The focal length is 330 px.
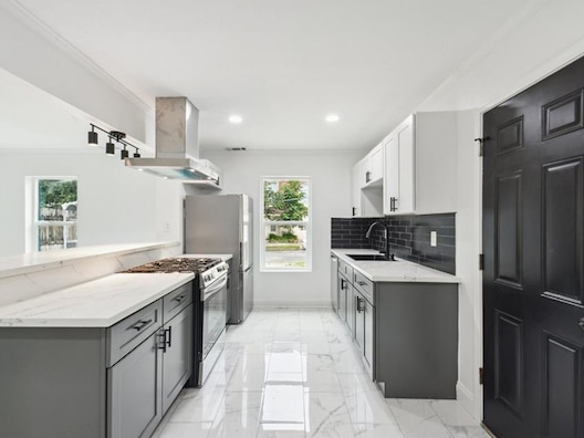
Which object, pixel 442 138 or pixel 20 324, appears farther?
pixel 442 138

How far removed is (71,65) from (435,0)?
232cm

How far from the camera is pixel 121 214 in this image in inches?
198

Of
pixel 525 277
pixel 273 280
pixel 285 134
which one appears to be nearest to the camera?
pixel 525 277

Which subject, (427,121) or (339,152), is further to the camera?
(339,152)

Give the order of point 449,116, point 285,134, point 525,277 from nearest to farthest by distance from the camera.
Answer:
point 525,277 → point 449,116 → point 285,134

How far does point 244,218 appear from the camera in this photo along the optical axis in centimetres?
448

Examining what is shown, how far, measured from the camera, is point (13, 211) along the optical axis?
5.18 m

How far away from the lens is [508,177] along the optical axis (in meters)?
1.87

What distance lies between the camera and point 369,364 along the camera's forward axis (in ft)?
8.83

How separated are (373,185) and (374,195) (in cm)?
36

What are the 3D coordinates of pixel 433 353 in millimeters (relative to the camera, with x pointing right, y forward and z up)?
(1065, 2470, -1013)

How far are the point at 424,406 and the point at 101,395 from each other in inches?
83.9

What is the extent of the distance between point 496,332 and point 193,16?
2.59 m

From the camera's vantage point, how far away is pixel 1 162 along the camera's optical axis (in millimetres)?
5141

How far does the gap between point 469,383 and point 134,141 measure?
3.49 m

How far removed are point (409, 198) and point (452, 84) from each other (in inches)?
37.5

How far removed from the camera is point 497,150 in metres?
1.98

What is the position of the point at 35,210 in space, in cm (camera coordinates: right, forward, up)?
(-415, 530, 14)

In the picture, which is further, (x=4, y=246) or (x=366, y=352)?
(x=4, y=246)

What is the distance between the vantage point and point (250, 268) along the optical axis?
192 inches

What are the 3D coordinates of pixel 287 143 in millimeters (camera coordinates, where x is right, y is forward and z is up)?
(-71, 4727, 1101)

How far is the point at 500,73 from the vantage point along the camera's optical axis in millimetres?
1970
